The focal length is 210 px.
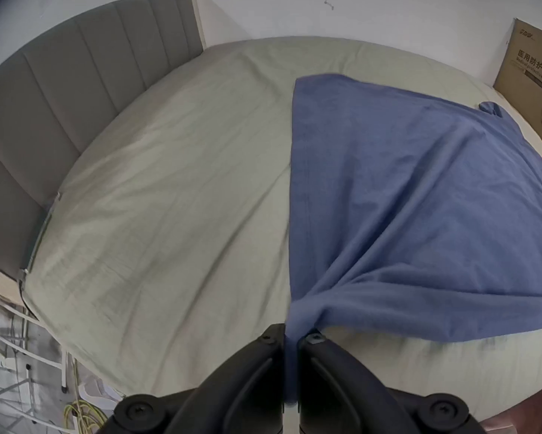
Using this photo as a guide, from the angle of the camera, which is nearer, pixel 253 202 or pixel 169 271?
pixel 169 271

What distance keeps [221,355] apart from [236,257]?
78 mm

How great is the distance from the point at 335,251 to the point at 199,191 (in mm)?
152

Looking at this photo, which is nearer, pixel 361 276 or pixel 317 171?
pixel 361 276

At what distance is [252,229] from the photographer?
7.26 inches

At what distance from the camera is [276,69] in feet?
1.392

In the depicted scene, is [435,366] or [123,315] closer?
[435,366]

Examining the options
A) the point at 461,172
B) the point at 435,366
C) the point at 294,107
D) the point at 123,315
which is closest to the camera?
the point at 435,366

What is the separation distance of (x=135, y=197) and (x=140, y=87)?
53.8cm

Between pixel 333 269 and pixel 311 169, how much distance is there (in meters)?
0.112

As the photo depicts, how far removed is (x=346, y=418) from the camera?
0.043m

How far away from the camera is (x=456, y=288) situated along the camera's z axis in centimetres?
12.3

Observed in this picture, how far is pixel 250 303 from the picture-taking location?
0.148 meters

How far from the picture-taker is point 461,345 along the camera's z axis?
100mm

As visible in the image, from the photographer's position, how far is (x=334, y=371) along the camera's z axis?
61mm

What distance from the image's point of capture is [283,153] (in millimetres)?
238

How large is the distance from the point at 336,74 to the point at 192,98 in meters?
0.305

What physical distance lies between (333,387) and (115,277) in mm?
216

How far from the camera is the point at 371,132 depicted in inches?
9.89

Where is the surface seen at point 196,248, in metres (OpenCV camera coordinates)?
(-0.067, 0.027, 0.181)

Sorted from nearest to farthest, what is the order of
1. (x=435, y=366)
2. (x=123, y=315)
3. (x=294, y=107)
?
1. (x=435, y=366)
2. (x=123, y=315)
3. (x=294, y=107)

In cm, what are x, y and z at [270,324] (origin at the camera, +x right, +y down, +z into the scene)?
(-0.1, 7.6, 13.9)

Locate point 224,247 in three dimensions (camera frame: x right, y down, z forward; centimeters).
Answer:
(-4.0, 2.5, 17.8)
